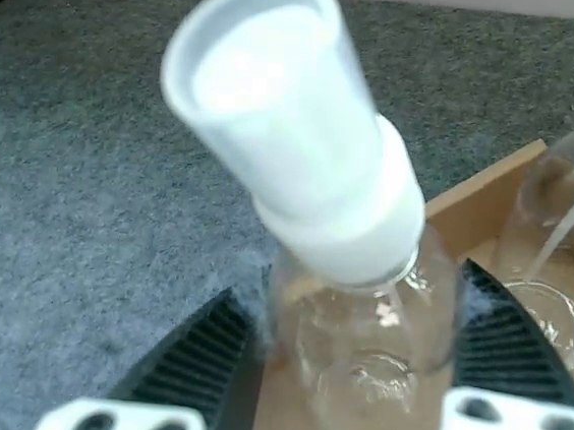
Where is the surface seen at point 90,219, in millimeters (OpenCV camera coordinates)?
(-94, 2, 224)

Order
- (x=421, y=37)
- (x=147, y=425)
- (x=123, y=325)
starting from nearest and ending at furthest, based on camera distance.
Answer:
(x=147, y=425) < (x=123, y=325) < (x=421, y=37)

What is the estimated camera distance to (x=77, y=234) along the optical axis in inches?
8.67

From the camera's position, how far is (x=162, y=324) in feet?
0.62

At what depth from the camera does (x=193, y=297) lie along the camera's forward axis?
193mm

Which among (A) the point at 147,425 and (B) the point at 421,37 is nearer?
(A) the point at 147,425

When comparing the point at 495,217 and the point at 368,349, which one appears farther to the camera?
the point at 495,217

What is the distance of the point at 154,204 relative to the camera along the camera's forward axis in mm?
223

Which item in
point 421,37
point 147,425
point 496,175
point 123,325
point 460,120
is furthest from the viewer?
point 421,37

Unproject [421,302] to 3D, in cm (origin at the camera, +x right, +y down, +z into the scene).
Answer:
(3.0, 1.9, 10.1)

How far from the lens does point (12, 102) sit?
28.2cm

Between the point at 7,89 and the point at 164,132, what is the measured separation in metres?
0.12

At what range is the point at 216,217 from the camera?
214mm

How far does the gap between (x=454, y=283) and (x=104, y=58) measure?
0.27 m

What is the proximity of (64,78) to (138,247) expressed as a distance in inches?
5.67

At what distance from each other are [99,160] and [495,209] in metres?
0.19

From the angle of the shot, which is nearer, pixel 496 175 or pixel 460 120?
pixel 496 175

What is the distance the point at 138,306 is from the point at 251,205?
65 mm

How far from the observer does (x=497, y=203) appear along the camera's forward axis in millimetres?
169

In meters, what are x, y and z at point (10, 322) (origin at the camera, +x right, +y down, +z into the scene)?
(-0.117, 0.046, 0.199)

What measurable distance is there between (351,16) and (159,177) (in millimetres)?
155

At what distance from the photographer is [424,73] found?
0.807 feet

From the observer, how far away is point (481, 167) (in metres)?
0.21
